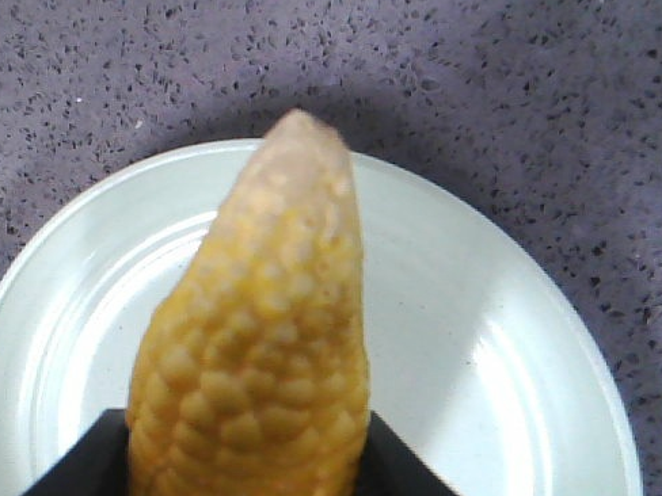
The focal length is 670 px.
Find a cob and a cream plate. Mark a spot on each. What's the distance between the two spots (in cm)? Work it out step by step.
Cob: at (250, 400), depth ≈ 9.3 cm
Cream plate: at (491, 380), depth ≈ 18.4 cm
Gap in the image plane ≈ 6.7 cm
Depth gap = 18.4 - 9.3 = 9.1 cm
Straight-line distance = sqrt(gap in the image plane^2 + depth gap^2) = sqrt(6.7^2 + 9.1^2) = 11.3 cm
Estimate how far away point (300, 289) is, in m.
0.090
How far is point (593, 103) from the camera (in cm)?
17.9
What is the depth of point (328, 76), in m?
0.200
